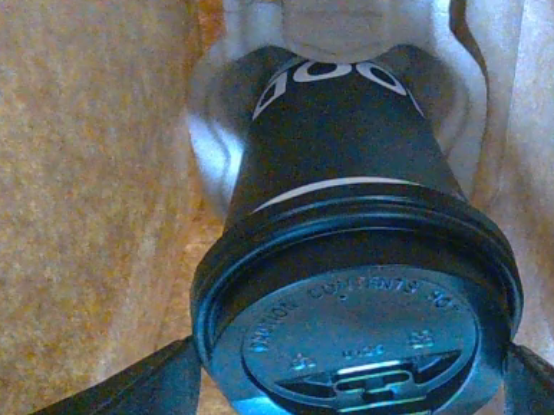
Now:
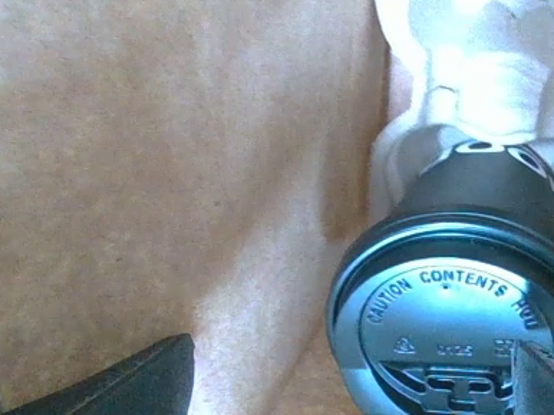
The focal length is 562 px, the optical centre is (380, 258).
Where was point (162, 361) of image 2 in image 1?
on the gripper
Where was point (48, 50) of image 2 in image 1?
moved
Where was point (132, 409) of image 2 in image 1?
on the gripper
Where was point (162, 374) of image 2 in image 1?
on the gripper
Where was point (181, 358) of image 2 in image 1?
on the gripper
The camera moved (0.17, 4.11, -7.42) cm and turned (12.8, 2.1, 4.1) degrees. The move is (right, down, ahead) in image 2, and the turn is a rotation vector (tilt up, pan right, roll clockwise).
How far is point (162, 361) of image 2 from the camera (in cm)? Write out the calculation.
In image 1: it moves with the camera, so can't triangulate
Depth by eye ≈ 12.5 cm
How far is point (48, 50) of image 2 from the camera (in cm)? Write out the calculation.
In image 1: it moved, so can't triangulate
Depth by eye ≈ 9.0 cm
